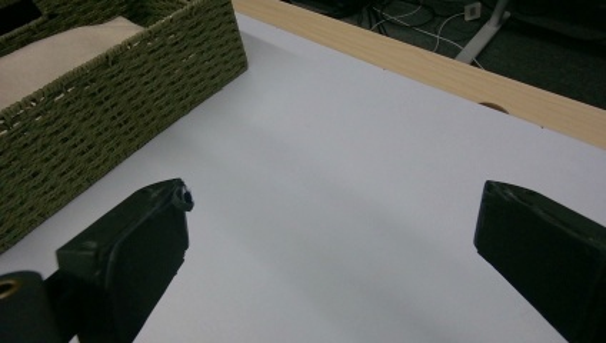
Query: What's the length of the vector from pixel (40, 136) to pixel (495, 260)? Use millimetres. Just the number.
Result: 366
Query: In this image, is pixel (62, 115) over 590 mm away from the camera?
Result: Nope.
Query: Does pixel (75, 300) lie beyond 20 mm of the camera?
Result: Yep.
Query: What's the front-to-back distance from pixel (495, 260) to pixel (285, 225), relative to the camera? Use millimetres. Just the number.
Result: 228
